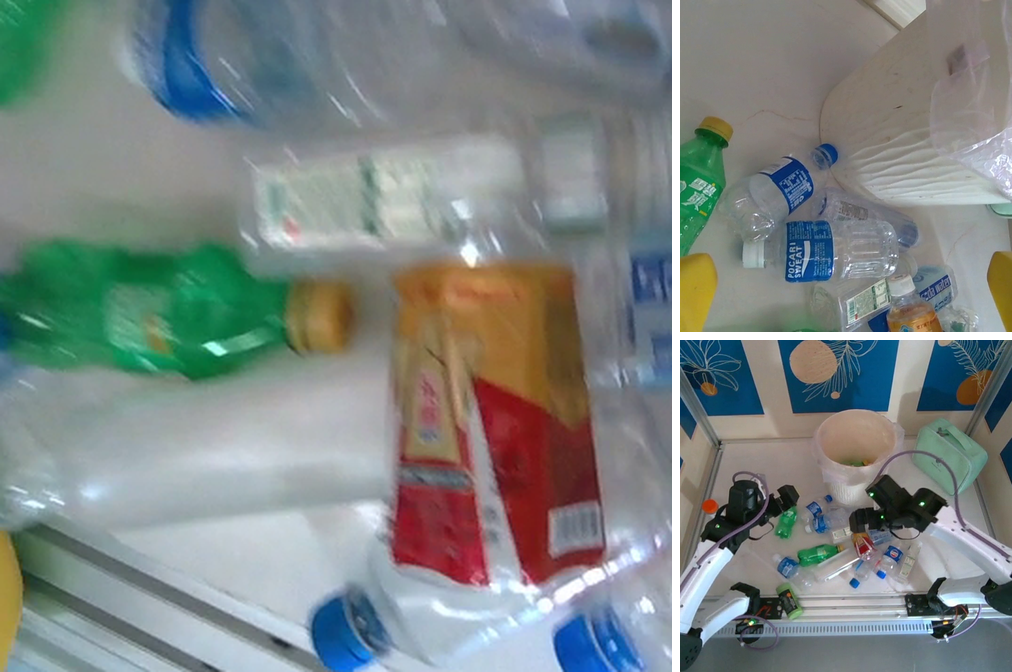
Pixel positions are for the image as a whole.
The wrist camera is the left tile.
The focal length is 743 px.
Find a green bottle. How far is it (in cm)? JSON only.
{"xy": [147, 305], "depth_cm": 29.8}
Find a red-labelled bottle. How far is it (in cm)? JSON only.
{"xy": [495, 418], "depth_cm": 20.4}
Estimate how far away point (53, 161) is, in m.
0.38
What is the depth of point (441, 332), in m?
0.21
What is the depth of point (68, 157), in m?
0.38
